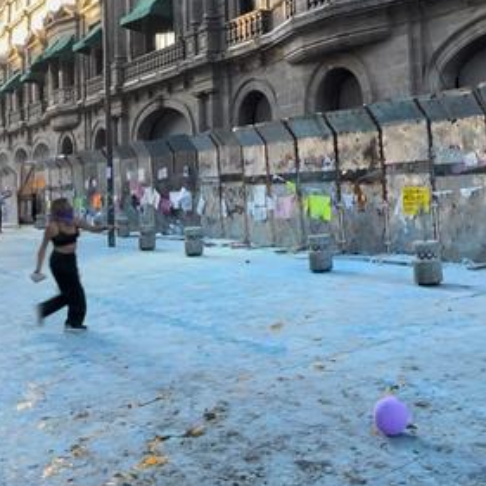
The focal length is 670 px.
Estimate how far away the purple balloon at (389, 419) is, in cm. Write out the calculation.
Edges: (392, 395), (392, 437)
True size ~ 26.3 cm
Apparent size = 437 - 395 = 42 px
Distance = focal length * true size / apparent size = 670 * 26.3 / 42 = 419.5 cm
